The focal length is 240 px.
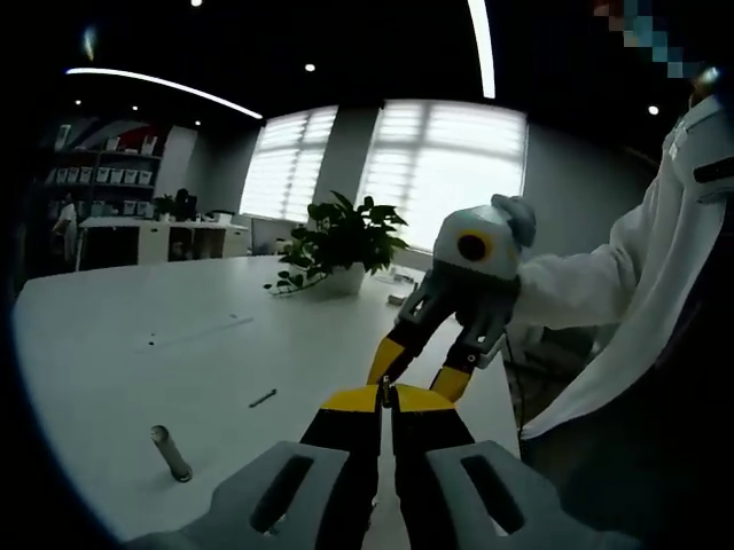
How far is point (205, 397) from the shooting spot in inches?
9.06

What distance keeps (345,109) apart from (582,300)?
134.87 inches

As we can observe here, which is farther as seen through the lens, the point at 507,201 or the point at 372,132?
the point at 372,132

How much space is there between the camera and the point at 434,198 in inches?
94.25

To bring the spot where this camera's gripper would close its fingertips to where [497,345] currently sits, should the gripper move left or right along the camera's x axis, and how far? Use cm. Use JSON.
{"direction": "right", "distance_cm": 8.6}

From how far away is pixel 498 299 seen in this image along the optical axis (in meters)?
0.192

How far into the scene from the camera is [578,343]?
1460mm

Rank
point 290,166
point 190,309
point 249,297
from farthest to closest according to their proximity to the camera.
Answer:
point 290,166
point 249,297
point 190,309

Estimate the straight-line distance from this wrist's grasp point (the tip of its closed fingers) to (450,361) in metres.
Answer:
0.064

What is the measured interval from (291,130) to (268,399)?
13.200 feet

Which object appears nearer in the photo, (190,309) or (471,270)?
(471,270)

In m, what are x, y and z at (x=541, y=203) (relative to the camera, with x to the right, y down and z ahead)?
(1.588, -0.758, 1.952)

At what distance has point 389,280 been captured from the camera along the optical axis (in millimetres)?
1323

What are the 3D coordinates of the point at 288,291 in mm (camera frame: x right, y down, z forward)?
(-302, 39, 741)

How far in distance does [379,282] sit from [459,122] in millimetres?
2204

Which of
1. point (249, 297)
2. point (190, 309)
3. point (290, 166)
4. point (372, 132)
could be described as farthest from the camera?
point (290, 166)

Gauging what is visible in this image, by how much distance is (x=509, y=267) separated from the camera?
6.82 inches

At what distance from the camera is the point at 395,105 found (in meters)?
2.443

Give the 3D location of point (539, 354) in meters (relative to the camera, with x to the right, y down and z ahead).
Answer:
(1.070, 0.512, 1.344)

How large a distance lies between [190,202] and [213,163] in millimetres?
2134

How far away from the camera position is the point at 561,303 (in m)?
0.224

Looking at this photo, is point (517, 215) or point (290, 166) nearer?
point (517, 215)

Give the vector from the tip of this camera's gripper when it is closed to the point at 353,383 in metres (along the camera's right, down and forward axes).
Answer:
(-0.050, 0.112, 0.255)

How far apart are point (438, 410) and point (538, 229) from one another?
8.195 feet

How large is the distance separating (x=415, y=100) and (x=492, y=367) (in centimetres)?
301.4

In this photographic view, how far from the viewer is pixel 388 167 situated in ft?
8.357

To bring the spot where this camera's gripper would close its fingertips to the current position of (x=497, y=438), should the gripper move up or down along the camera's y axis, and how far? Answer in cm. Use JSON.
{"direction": "down", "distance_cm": 17.6}
